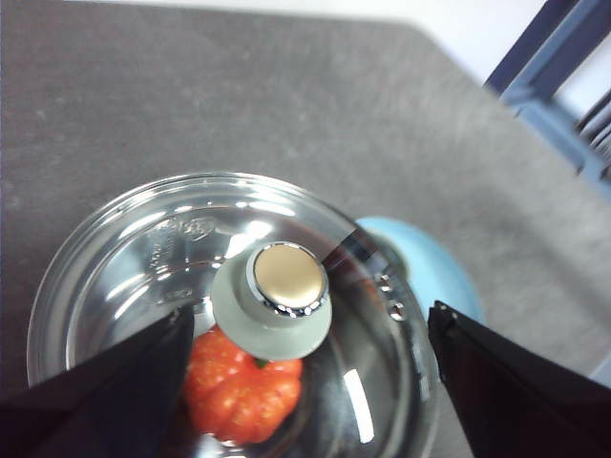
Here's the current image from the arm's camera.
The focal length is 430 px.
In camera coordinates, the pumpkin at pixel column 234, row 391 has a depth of 26.7 cm.
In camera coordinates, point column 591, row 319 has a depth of 61.2 cm.
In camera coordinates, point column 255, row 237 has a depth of 34.1 cm.
